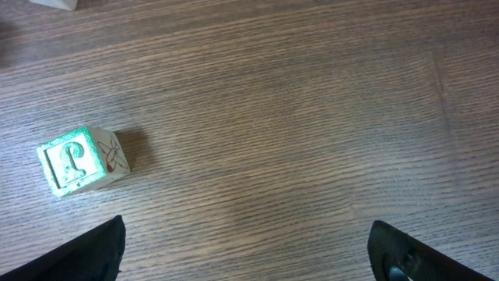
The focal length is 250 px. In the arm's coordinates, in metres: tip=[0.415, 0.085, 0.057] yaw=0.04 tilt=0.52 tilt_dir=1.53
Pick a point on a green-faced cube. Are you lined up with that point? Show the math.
Green-faced cube: at (82, 157)
Where the gripper would land: (242, 204)
Gap right in the image ~ -0.087 m
Gap up in the image ~ 0.028 m
Image right, in the arm's axes = (cos(yaw), sin(yaw)) = (cos(0.04), sin(0.04)) = (0.999, 0.040)
Image up, in the arm's axes = (-sin(yaw), cos(yaw)) = (-0.040, 0.999)
Move = gap right * image right + gap up * image up = -0.087 * (0.999, 0.040) + 0.028 * (-0.040, 0.999) = (-0.088, 0.024) m
New position = tip + move = (0.415, 0.085) + (-0.088, 0.024) = (0.327, 0.109) m
Distance to move = sqrt((-0.088)**2 + 0.024**2) = 0.091 m
Lined up (within 0.02 m)? 0.091 >= 0.02, so no
